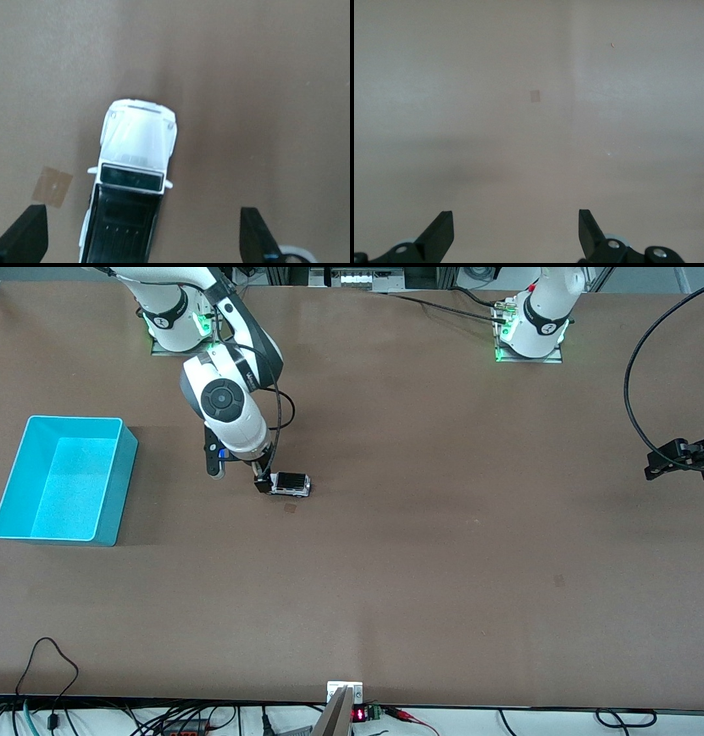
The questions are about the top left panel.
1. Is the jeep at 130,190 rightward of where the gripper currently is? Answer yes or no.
No.
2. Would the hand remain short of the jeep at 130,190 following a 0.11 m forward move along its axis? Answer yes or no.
No.
